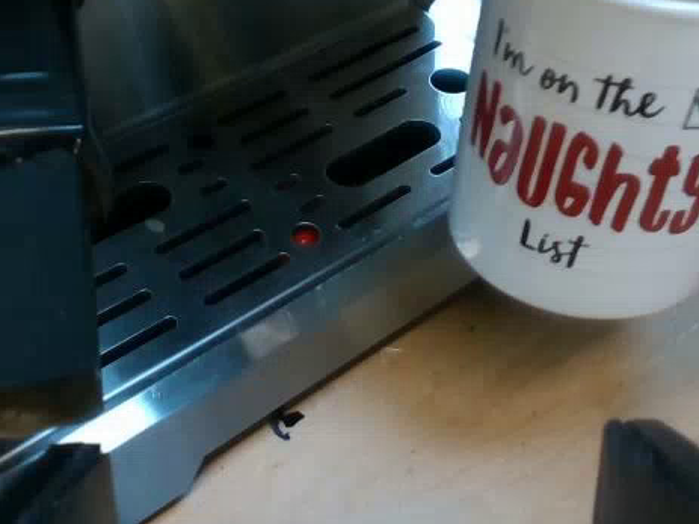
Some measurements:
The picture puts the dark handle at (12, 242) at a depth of 141 mm.
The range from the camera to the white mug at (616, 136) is 218 mm.
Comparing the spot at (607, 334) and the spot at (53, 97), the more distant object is the spot at (607, 334).
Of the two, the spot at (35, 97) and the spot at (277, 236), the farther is the spot at (277, 236).
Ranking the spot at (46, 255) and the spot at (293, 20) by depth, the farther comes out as the spot at (293, 20).
